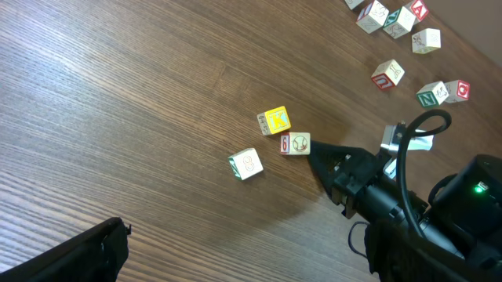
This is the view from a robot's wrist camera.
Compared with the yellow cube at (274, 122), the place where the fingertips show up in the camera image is lower.
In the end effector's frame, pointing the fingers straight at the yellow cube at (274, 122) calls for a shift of 1 inch right and 2 inches down.
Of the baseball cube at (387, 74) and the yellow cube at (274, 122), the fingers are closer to the yellow cube.
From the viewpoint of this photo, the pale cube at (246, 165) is 12 inches away.
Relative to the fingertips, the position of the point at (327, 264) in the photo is lower.
